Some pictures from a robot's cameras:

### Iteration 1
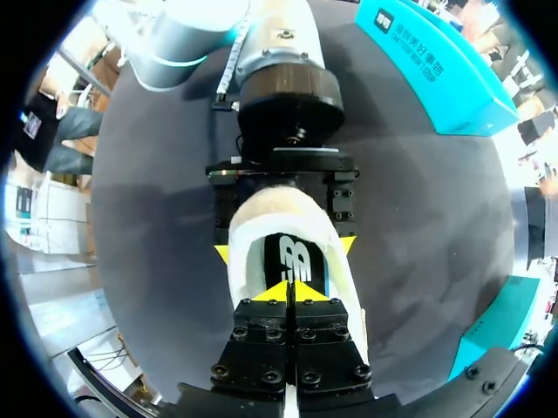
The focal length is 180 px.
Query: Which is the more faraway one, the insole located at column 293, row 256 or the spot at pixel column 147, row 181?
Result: The spot at pixel column 147, row 181
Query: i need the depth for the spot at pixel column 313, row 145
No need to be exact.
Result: 5 in
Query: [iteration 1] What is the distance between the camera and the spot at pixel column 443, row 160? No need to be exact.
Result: 8 in

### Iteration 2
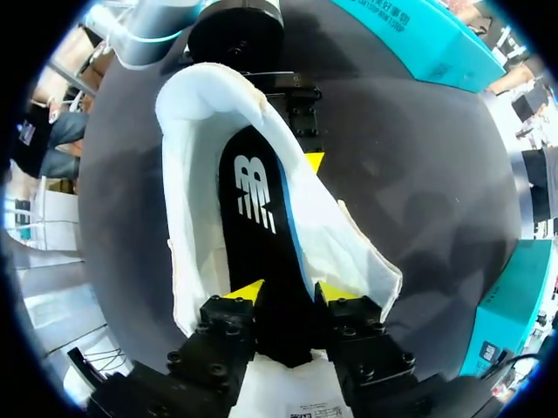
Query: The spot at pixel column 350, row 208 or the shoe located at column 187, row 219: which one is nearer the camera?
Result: The shoe located at column 187, row 219
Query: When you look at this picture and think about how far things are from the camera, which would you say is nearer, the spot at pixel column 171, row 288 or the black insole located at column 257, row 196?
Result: The black insole located at column 257, row 196
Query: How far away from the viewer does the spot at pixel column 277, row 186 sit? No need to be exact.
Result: 5 in
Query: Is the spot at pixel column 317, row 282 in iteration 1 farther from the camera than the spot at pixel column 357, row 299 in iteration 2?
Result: Yes
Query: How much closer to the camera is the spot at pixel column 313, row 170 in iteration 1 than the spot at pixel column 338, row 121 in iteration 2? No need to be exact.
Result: 1 in
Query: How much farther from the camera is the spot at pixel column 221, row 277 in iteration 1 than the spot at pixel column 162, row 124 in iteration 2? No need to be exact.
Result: 5 in
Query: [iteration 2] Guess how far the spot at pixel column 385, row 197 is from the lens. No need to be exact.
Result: 7 in
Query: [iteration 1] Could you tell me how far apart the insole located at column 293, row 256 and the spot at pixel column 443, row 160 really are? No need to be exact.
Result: 11 in
